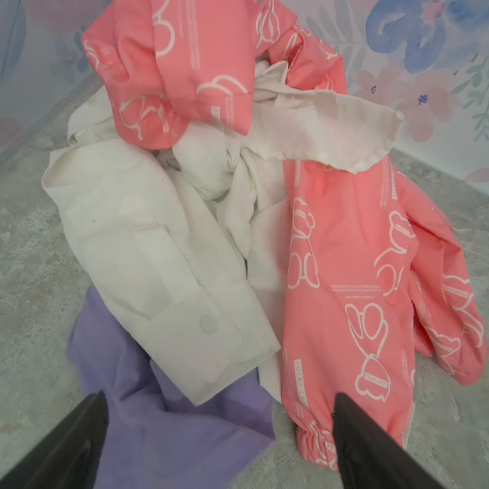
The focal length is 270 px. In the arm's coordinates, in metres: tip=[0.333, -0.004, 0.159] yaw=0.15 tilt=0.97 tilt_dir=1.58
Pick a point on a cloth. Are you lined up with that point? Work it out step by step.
Cloth: at (173, 443)
Spot straight below the gripper: (186, 408)
Gap right in the image ≈ -0.007 m
Gap up in the image ≈ -0.018 m
Image right, in the arm's axes = (cos(yaw), sin(yaw)) = (cos(0.15), sin(0.15)) = (0.989, 0.149)
Image up, in the arm's axes = (-sin(yaw), cos(yaw)) = (-0.149, 0.989)
Move = gap right × image right + gap up × image up = -0.007 × (0.989, 0.149) + (-0.018) × (-0.149, 0.989) = (-0.004, -0.019) m
Goal = tip + move = (0.333, -0.004) + (-0.004, -0.019) = (0.329, -0.023) m
Distance to move = √((-0.004)² + (-0.019)²) = 0.019 m
Lined up (within 0.02 m)? 0.019 < 0.02, so yes
